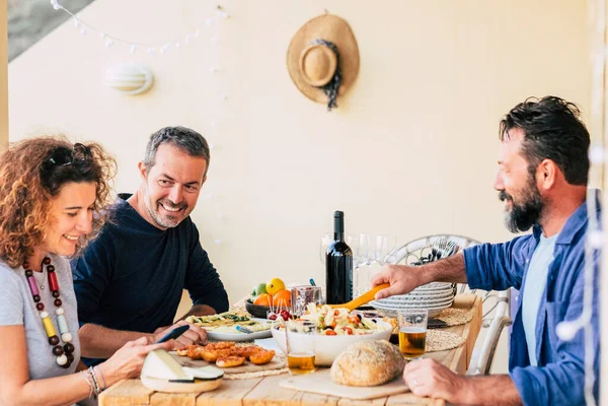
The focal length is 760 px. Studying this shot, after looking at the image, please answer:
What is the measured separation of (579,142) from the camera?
6.44ft

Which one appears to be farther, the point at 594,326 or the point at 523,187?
the point at 523,187

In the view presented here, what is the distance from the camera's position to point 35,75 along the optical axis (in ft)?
14.8

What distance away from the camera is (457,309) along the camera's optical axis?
2.54m

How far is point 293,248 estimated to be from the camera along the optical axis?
14.3 ft

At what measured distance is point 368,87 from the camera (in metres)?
4.20

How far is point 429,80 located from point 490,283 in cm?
195

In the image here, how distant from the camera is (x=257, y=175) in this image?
4359mm

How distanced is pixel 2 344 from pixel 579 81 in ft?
10.5

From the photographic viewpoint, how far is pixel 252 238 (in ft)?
14.4

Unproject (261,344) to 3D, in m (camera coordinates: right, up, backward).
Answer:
(-0.11, -0.36, -1.96)

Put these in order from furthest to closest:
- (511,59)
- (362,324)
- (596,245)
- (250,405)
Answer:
1. (511,59)
2. (362,324)
3. (250,405)
4. (596,245)

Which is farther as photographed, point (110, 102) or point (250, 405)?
point (110, 102)

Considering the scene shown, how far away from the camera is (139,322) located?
2539mm

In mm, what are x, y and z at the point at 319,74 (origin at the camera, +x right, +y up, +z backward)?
(85, 693, -4125)

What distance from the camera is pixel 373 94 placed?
4.19 metres

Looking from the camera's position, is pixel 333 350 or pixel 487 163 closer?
pixel 333 350

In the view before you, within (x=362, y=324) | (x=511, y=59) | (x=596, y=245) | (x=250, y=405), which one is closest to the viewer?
(x=596, y=245)

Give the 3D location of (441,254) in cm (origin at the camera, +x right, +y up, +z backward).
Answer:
(45, -17, -250)

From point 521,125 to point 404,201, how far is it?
2.16 metres

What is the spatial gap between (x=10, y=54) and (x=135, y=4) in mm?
798

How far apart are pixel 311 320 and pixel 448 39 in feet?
8.65

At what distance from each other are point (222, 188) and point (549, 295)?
2773 millimetres
